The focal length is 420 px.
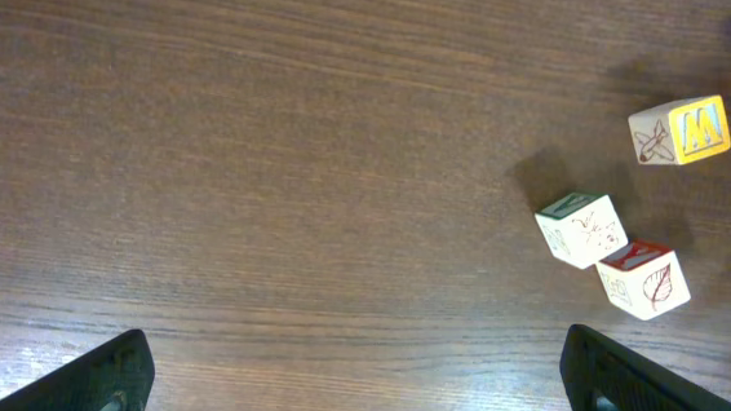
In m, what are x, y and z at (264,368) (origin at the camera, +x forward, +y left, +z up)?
(0.248, 0.060, -0.097)

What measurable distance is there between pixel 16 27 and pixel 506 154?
27.6cm

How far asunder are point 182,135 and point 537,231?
21.2 centimetres

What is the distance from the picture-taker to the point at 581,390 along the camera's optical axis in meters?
0.088

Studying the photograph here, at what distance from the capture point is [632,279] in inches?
8.91

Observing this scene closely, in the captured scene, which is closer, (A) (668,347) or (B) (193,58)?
(B) (193,58)

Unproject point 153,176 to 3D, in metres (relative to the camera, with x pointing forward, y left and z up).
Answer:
(0.230, 0.118, 0.016)

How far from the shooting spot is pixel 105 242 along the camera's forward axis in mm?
232

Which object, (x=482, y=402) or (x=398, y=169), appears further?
(x=482, y=402)

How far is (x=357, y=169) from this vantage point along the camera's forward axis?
23.9 cm

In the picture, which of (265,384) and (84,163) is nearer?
(84,163)

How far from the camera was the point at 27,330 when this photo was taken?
0.770 feet

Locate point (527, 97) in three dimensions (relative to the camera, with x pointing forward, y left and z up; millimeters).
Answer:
(242, -93, 62)

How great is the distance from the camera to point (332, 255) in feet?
0.798

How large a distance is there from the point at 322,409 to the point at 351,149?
0.157 m

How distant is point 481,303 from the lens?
25.4 centimetres

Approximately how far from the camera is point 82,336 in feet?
0.779

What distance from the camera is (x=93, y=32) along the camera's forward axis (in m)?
0.220

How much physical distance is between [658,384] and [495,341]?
197mm

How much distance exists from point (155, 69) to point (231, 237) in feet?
0.329

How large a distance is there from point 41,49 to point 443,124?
0.221 metres
